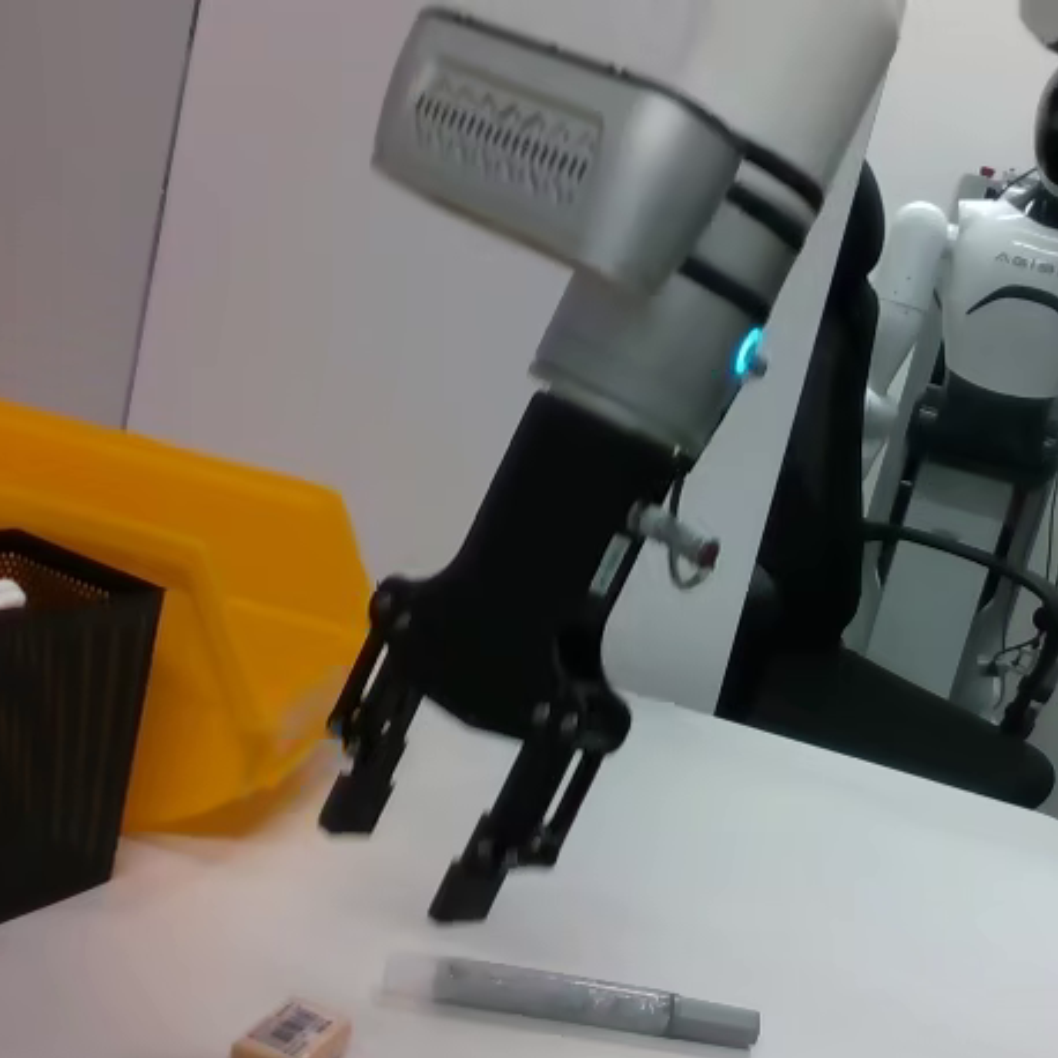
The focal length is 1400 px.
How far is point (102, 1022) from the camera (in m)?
0.42
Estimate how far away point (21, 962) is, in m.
0.44
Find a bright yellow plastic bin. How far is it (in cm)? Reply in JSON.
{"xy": [252, 548], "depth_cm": 63.8}
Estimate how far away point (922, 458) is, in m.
2.59
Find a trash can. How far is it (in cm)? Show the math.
Location: (61, 664)
Opposite edges: (66, 550), (66, 897)
Size in pixels = 897 − 550 = 347 px
Physical size ≈ 11.8 cm
Depth = focal length × physical size / size in pixels = 1400 × 11.8 / 347 = 47.6 cm
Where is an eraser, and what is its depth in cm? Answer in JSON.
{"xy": [299, 1040], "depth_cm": 41.4}
